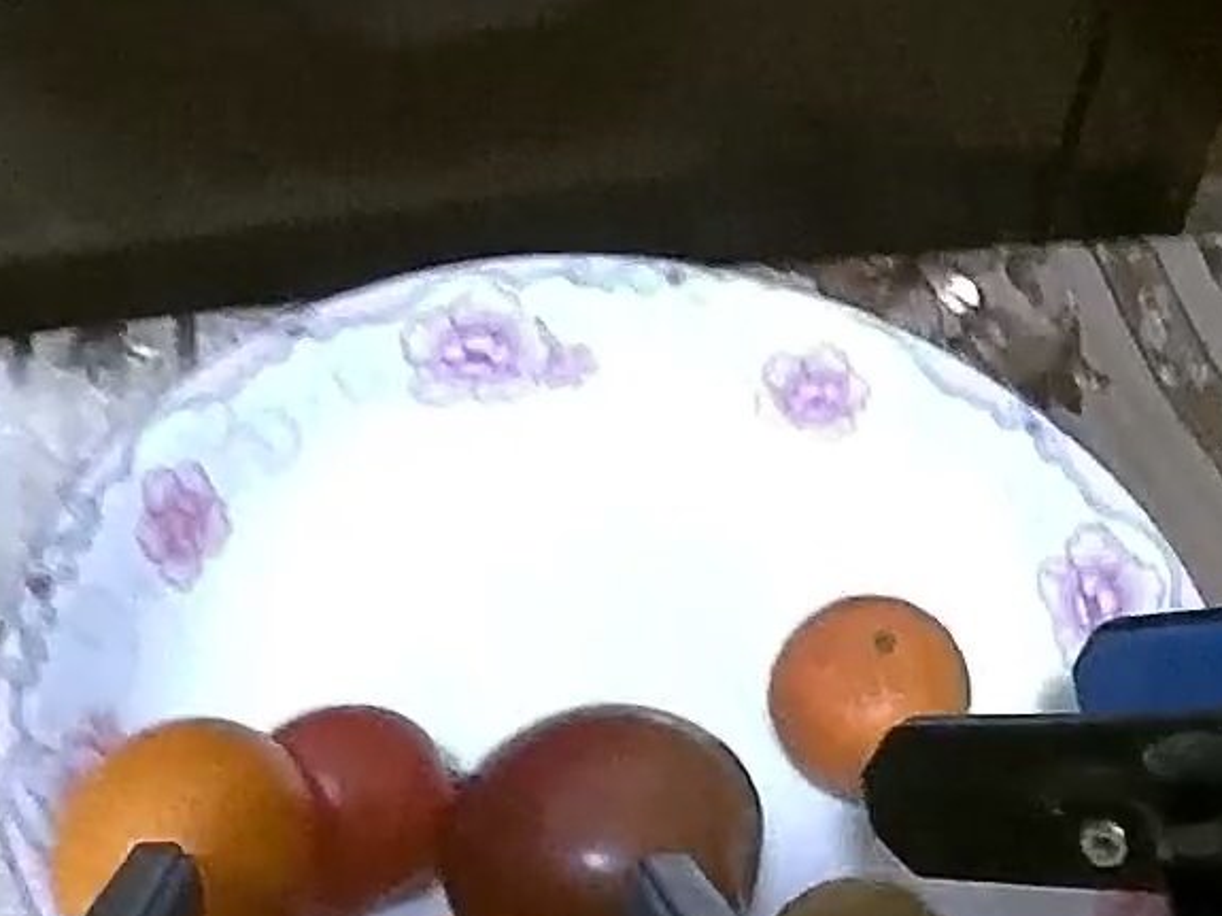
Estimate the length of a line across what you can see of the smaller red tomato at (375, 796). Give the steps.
True size ~ 2.5 cm
Opposite edges: (350, 707), (403, 895)
Size in the image = sqrt((403 - 350)**2 + (895 - 707)**2) = 195 px
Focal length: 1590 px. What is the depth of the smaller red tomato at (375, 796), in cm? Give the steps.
Depth = focal length * true size / size in the image = 1590 * 2.5 / 195 = 20.4 cm
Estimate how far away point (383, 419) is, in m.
0.27
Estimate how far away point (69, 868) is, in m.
0.18
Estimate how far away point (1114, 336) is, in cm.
31.5
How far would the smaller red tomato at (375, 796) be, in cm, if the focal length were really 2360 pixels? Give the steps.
Depth = focal length * true size / size in the image = 2360 * 2.5 / 195 = 30.3 cm
